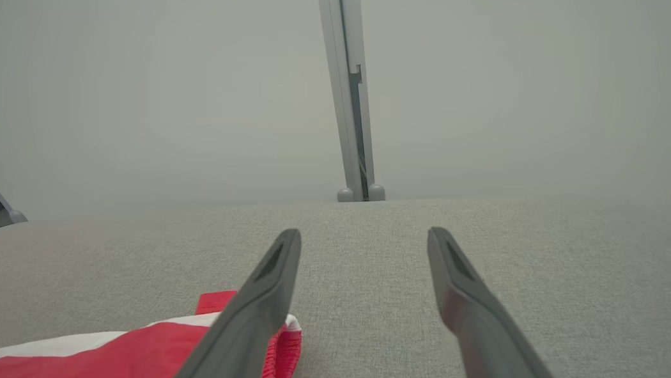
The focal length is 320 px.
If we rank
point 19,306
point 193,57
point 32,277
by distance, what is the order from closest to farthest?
point 19,306 → point 32,277 → point 193,57

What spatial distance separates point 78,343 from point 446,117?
0.641 m

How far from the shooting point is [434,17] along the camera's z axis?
1.856 ft

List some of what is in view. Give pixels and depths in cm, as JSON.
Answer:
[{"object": "garment", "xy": [97, 370], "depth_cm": 19.5}]

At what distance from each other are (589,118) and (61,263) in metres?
0.892

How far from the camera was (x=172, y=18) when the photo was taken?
62.8 centimetres

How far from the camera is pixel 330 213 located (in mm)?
414

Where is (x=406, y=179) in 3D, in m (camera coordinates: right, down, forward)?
(0.163, -0.022, 0.725)

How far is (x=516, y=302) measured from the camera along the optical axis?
0.241 m

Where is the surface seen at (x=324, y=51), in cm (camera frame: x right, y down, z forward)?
(-2.0, -26.0, 61.8)

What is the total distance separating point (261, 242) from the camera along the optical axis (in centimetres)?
36.8

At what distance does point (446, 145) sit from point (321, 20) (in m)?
0.347

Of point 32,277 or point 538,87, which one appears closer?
point 32,277

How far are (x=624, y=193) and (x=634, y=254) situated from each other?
20.10 inches

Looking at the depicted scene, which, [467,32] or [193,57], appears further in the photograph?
[193,57]

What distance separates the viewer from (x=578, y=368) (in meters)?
0.188

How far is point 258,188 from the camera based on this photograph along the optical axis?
78.0cm

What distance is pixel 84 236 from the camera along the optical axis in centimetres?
45.4
